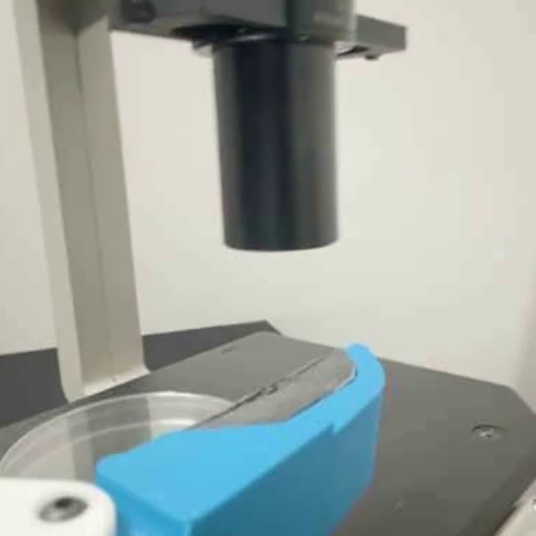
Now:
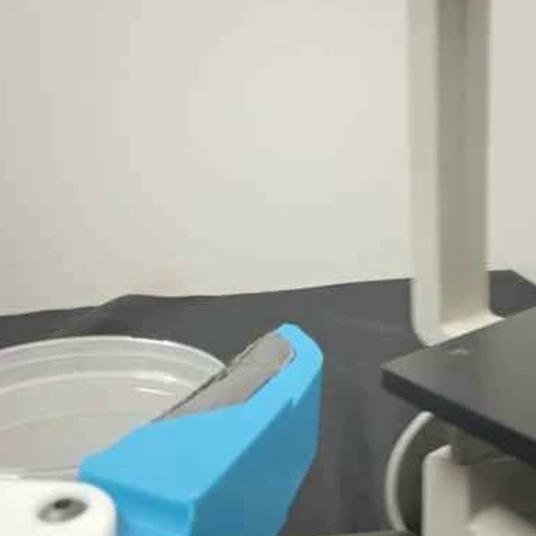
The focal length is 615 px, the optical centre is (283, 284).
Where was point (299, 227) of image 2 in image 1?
[35, 283]
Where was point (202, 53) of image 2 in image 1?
out of view
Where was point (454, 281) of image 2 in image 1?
[95, 339]
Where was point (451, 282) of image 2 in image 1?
[91, 341]
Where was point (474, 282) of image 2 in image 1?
[121, 339]
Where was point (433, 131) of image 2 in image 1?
[56, 183]
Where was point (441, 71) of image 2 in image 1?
[59, 122]
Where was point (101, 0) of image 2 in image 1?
out of view
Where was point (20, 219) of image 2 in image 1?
out of view
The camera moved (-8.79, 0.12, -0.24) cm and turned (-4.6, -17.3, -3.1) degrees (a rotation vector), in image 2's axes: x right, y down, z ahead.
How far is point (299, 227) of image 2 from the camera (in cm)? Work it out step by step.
In image 1: (35, 283)
Lens distortion: small
Without the rotation = (35, 283) rotated by (4.6, 17.3, 3.1) degrees = (234, 227)
Shift in x = 234 - 299 = -65 px
Pixels from centre = 234 - 283 = -49 px
Depth = (focal length × move right - pixels from centre × move ahead) / shift = (615 × (-8.79) - (-49) × (-0.24)) / (-65) = (-5405.85 - 11.76) / (-65) = -5417.61 / (-65) = 83.3 cm
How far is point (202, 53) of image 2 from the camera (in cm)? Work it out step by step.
In image 1: out of view, so can't triangulate
Depth by eye ≈ 77.3 cm
